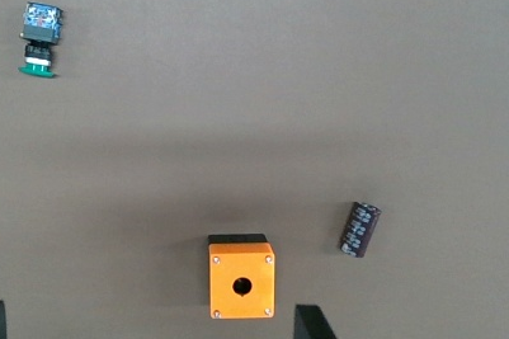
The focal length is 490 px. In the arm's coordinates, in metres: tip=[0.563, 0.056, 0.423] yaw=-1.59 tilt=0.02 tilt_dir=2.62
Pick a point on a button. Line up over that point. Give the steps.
Button: pixel (41, 39)
Going straight down, the gripper lands at: (177, 141)
Gap right in the picture ≈ -0.148 m
Gap up in the picture ≈ 0.118 m
Picture right, in the arm's axes = (cos(yaw), sin(yaw)) = (cos(-1.59), sin(-1.59)) = (-0.019, -1.000)
Picture up, in the arm's axes = (-sin(yaw), cos(yaw)) = (1.000, -0.019)
Move = gap right * picture right + gap up * picture up = -0.148 * (-0.019, -1.000) + 0.118 * (1.000, -0.019) = (0.121, 0.146) m
Target = tip + move = (0.563, 0.056) + (0.121, 0.146) = (0.684, 0.202) m
Length of the move = sqrt(0.121^2 + 0.146^2) = 0.190 m
Lined up to begin with (within 0.02 m)? 0.190 >= 0.02, so no
